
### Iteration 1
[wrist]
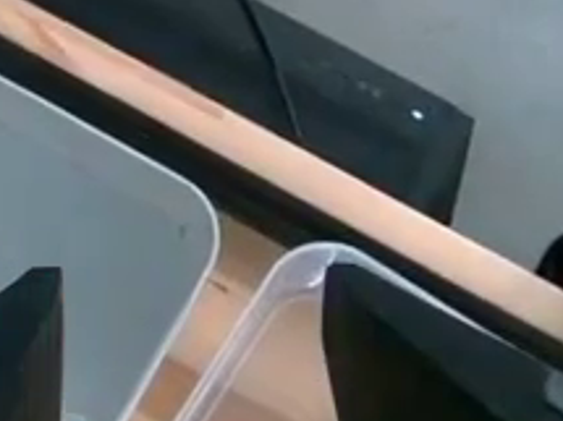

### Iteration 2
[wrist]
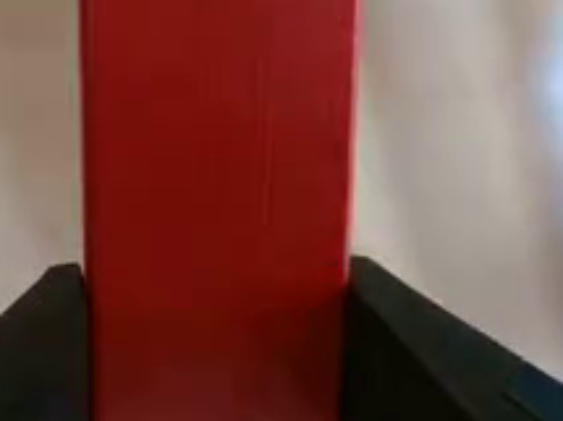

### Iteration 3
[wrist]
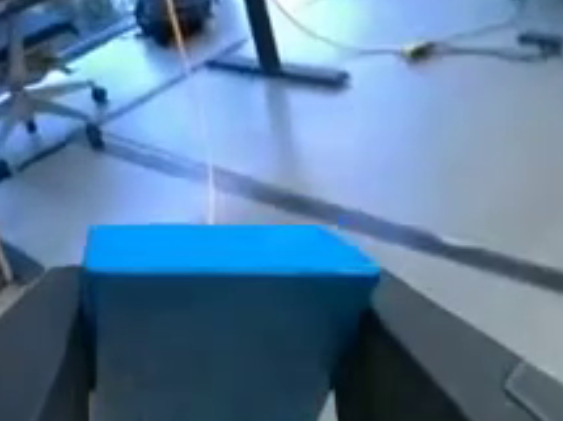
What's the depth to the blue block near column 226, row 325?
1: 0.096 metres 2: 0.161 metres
1
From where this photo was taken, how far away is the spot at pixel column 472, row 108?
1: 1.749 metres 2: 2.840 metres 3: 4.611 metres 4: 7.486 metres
2
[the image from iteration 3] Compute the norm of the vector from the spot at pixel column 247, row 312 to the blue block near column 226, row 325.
0.003 metres
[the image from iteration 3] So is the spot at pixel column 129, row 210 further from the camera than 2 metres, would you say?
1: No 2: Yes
2
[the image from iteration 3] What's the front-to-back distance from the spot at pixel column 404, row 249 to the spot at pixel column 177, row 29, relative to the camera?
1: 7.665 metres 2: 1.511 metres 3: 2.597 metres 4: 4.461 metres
2
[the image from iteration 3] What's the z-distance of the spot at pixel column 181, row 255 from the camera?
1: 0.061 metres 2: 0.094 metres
2
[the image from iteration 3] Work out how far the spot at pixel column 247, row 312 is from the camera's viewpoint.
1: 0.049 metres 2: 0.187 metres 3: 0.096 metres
3
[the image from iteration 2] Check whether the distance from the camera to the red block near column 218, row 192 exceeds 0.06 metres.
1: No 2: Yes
2
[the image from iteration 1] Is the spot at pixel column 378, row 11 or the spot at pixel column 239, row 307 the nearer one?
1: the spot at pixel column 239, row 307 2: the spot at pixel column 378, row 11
1
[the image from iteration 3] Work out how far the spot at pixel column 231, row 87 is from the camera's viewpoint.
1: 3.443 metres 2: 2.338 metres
1
